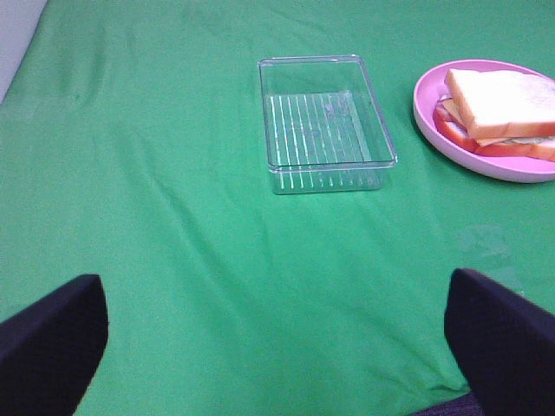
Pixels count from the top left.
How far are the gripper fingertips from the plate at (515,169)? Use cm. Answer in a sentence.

The plate sits 42.1 centimetres from the gripper's fingertips.

